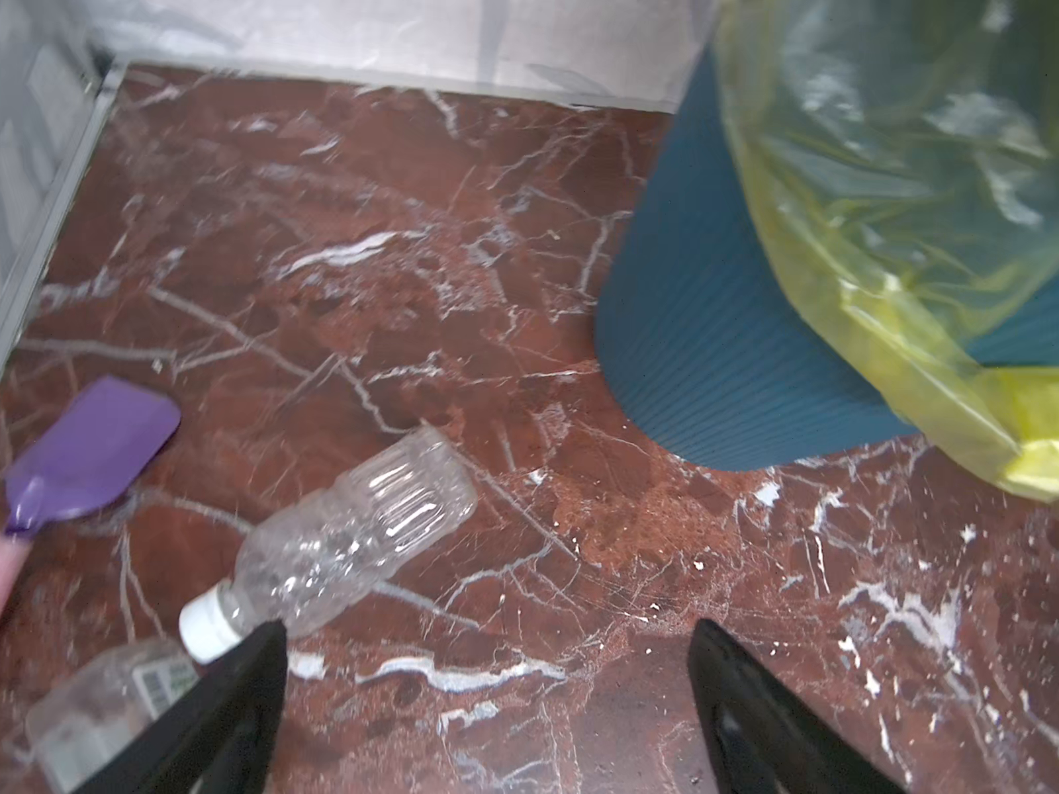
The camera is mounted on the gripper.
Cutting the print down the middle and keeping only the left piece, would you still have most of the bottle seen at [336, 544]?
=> yes
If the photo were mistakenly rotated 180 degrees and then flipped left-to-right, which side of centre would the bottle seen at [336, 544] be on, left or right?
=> left
